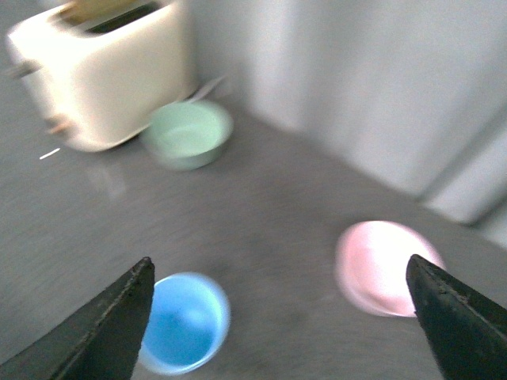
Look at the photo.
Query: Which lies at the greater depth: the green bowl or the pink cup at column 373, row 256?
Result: Between the green bowl and the pink cup at column 373, row 256, the object deeper in the scene is the green bowl.
